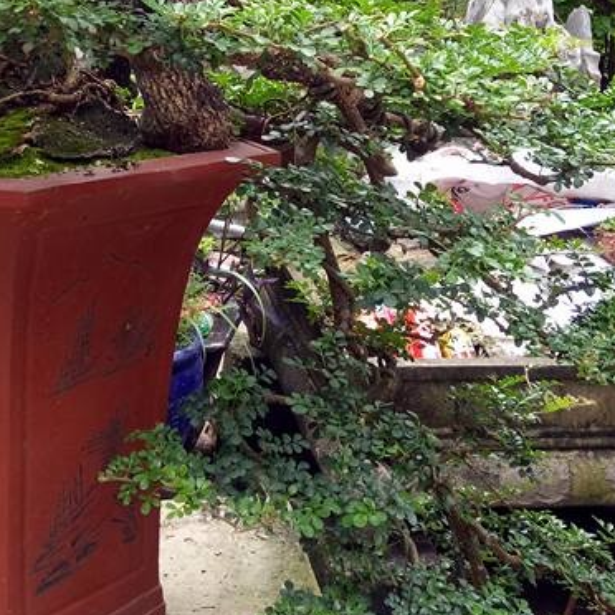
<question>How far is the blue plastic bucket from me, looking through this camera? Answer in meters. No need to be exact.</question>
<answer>Approx. 3.7 metres</answer>
